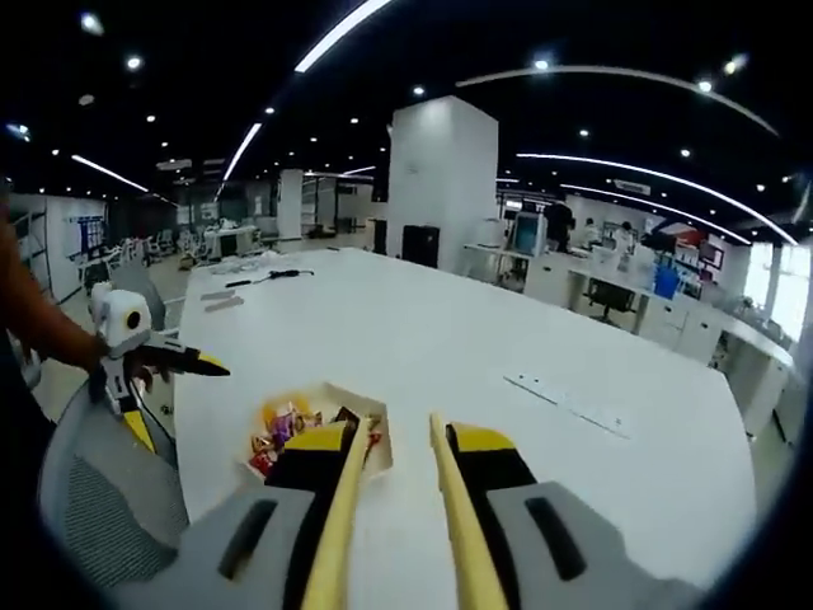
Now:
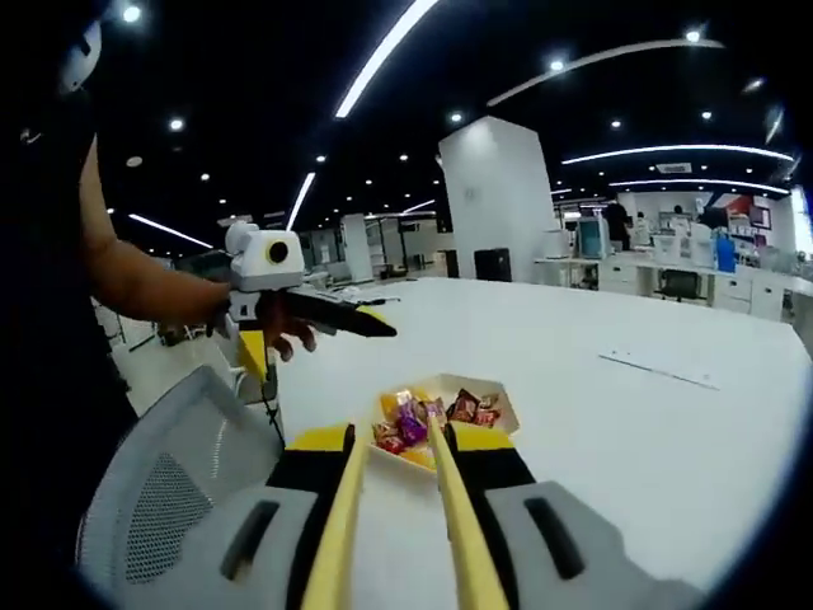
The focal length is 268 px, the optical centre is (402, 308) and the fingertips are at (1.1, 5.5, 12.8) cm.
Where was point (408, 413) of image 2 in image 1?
[284, 430]
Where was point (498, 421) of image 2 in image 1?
[376, 448]
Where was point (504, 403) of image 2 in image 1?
[384, 429]
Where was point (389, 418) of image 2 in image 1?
[269, 432]
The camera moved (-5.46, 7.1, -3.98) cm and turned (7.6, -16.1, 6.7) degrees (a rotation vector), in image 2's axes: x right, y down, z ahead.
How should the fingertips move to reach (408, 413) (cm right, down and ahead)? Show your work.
In image 1: (284, 430)
Lens distortion: too large to triangulate
Estimated depth ≈ 34.3 cm
Right of the camera ≈ 0.8 cm
Down from the camera ≈ 14.3 cm
Offset = (right, down, depth) - fingertips = (0.8, 14.3, 34.3) - (1.1, 5.5, 12.8) = (-0.3, 8.8, 21.5) cm
If I closed now, would that point be between the fingertips? no
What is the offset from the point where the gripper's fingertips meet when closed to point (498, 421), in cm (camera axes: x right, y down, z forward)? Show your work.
In image 1: (376, 448)
Lens distortion: large, but it mostly cancels out here
Without the rotation = (376, 448) rotated by (-7.6, 16.1, -6.7) degrees = (474, 499)
Shift in y = 499 - 421 = 78 px
Pixels from centre = 499 - 308 = 191 px
Depth = (focal length × move down - pixels from centre × move ahead) / shift = (268 × 7.1 - 191 × (-3.98)) / 78 = (1902.8 - (-760.18)) / 78 = 2662.98 / 78 = 34.1 cm
Right of the camera ≈ 13.7 cm
Down from the camera ≈ 16.1 cm
Offset = (right, down, depth) - fingertips = (13.7, 16.1, 34.1) - (1.1, 5.5, 12.8) = (12.6, 10.6, 21.3) cm
If I closed now, would that point be between the fingertips? no
